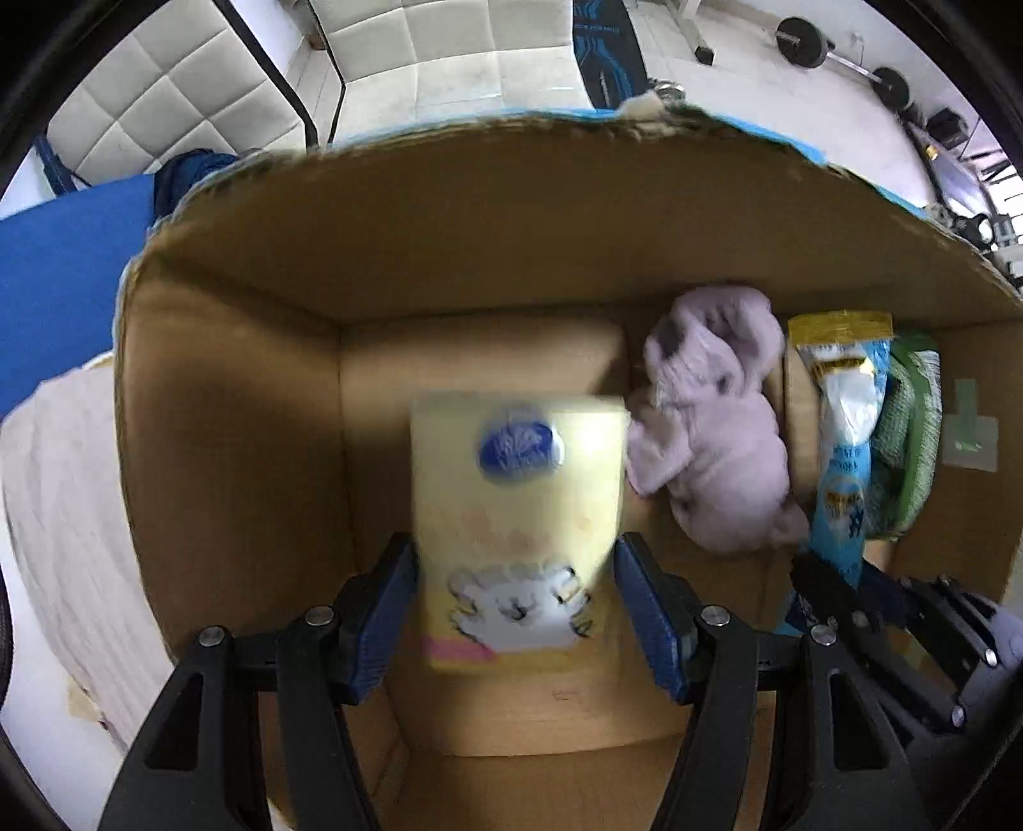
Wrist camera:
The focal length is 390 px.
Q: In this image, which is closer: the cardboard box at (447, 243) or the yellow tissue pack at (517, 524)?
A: The cardboard box.
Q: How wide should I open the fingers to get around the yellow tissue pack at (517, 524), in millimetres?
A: About 56 millimetres.
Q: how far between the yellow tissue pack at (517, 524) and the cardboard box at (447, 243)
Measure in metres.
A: About 0.072 metres.
